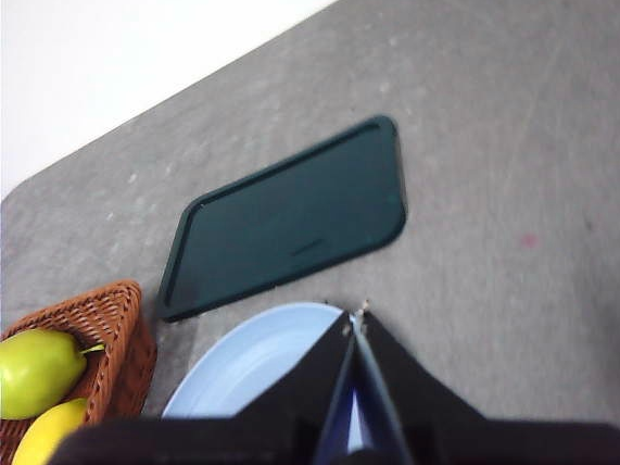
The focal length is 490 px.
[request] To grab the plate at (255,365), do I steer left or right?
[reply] left
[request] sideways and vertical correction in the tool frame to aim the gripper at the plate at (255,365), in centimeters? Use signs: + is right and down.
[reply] -7.9, 16.8
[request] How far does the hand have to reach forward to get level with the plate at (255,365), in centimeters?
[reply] 21.6
